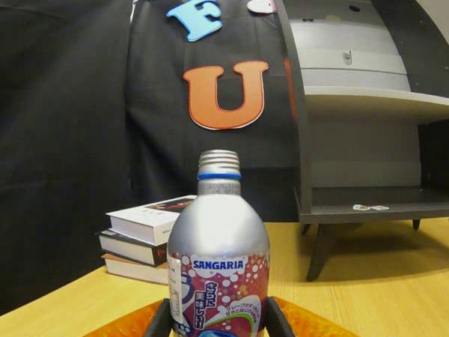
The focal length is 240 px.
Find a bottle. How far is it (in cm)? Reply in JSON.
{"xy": [218, 277], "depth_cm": 10.7}
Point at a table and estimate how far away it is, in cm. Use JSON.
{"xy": [407, 299], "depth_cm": 23.7}
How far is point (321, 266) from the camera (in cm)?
36.1
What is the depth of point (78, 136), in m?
0.64
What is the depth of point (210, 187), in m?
0.13
